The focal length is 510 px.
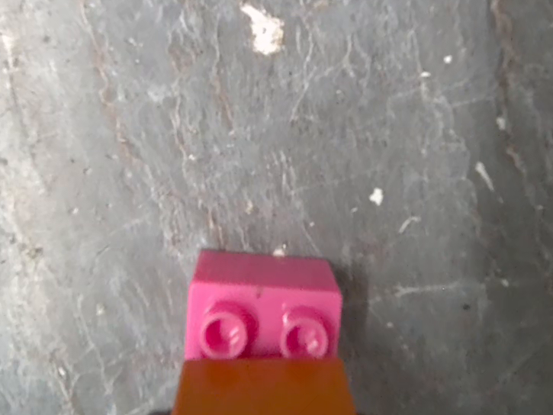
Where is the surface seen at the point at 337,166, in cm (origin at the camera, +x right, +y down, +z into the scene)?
(1.4, -0.9, 12.1)

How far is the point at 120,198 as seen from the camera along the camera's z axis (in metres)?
0.121

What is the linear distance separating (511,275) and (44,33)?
0.122 m

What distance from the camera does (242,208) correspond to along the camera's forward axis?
0.402ft

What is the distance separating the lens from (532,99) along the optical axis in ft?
0.388

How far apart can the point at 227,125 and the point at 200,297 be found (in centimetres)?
3.6

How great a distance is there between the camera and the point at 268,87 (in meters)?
0.116

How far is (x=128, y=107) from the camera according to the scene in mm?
116

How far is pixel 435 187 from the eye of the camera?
123mm

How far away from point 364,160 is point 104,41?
0.065 m

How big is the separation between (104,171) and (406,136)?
7.1 cm

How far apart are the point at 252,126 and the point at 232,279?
33 mm

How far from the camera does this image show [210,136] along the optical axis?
0.387 feet

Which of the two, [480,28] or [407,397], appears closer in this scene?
[480,28]

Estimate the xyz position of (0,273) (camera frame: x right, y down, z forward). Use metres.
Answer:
(-0.066, 0.014, 0.125)

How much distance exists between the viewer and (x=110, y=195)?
12.1 centimetres

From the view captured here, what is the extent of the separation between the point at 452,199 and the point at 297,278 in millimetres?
42

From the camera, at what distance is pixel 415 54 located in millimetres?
115

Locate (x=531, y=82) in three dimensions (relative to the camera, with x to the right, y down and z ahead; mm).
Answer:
(59, -28, 117)

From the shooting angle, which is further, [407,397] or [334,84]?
[407,397]
